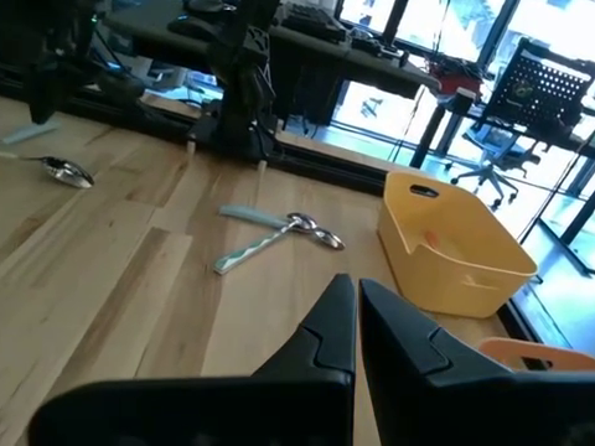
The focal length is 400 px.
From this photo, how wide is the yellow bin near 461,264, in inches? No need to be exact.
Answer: I'd put it at 8 inches.
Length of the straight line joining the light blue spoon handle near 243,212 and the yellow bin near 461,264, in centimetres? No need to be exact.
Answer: The distance is about 26 centimetres.
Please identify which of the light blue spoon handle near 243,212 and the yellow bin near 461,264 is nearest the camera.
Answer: the yellow bin
